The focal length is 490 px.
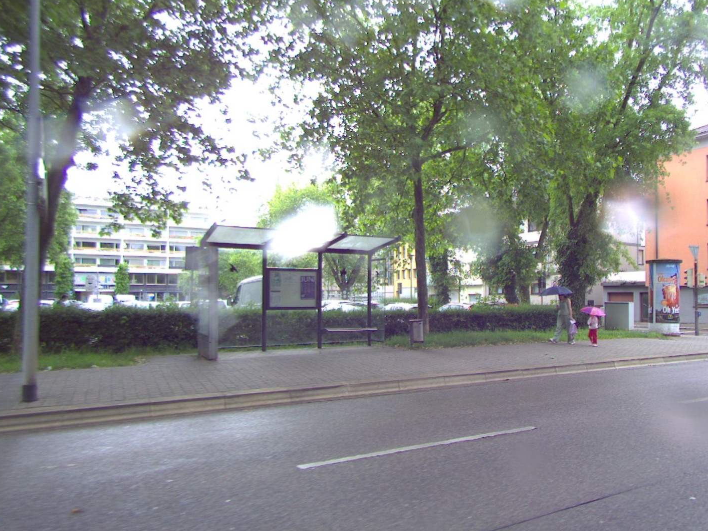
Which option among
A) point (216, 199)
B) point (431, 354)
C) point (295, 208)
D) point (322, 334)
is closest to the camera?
point (431, 354)

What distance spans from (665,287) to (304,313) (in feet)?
52.2

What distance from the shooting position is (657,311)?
20.5 meters

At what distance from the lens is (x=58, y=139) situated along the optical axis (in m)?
11.8

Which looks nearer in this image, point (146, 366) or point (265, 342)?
point (146, 366)

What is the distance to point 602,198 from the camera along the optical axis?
65.3 ft

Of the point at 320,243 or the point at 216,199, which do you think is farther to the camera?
the point at 216,199

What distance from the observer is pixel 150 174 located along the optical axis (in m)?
16.1

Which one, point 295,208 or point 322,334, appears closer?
point 322,334

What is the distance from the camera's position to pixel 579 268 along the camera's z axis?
763 inches

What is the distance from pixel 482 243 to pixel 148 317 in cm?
1861

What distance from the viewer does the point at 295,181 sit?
42866mm

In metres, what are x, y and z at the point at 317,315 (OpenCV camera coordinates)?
(-0.94, 1.28, 13.22)

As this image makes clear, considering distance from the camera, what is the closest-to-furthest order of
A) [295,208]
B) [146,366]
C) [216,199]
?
[146,366]
[216,199]
[295,208]

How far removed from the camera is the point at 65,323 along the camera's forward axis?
12.3m

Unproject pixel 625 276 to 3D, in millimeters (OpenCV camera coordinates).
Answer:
(20431, 755, 35712)

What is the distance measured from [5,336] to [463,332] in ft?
37.7

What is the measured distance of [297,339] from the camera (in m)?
14.9

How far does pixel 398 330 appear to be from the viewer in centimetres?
1653

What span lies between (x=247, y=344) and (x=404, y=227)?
23.7 feet

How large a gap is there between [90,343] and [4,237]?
4502 centimetres

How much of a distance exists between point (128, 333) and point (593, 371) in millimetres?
11014

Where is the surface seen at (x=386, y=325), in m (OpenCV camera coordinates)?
(1.10, 1.94, 16.50)
